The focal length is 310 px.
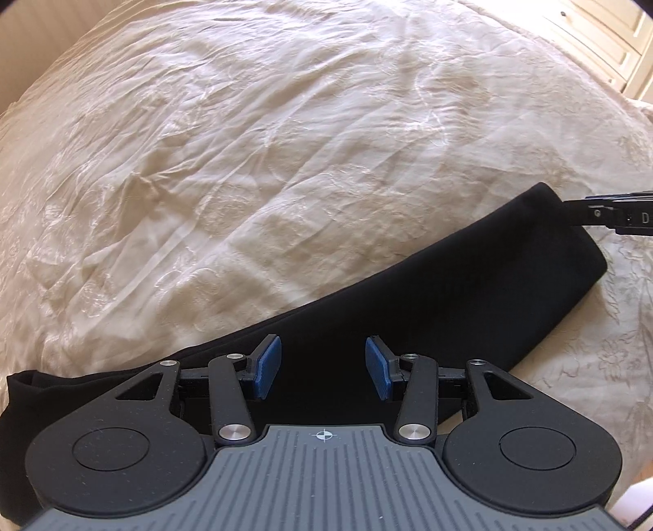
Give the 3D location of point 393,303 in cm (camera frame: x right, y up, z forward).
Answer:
(4.3, -2.1, 18.4)

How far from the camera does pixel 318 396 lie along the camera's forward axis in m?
0.17

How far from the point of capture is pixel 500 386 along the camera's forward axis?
0.08 m

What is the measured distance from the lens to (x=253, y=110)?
29.8 cm

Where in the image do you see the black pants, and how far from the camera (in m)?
(448, 310), 0.185 m

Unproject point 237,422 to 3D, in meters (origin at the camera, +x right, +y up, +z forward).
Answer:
(-0.021, -0.037, 0.063)

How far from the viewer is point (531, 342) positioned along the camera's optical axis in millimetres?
173

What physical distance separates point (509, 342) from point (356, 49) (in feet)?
1.28

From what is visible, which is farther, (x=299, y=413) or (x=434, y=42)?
(x=434, y=42)

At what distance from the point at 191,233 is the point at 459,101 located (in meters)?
0.32

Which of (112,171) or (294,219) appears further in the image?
(112,171)

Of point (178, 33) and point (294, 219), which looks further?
point (178, 33)

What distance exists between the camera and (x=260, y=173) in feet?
0.87

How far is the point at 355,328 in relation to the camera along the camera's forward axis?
0.586ft

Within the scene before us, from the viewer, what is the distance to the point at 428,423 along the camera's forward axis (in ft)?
0.20

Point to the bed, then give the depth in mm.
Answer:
[286,163], 264 mm

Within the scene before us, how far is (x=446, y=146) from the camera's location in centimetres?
24.8

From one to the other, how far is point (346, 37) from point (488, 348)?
1.442ft

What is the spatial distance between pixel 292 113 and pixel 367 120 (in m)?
0.08
